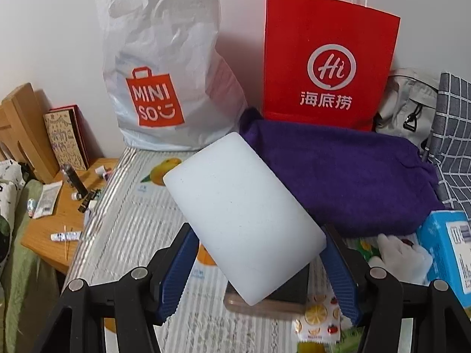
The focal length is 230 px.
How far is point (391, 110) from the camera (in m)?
0.421
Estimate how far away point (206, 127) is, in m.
0.371
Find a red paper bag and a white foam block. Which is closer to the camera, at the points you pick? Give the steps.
Red paper bag: at (327, 50), depth ≈ 32.9 cm
White foam block: at (260, 237), depth ≈ 9.9 cm
Depths: 9.9 < 32.9
Closer: white foam block
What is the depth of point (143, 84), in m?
0.288
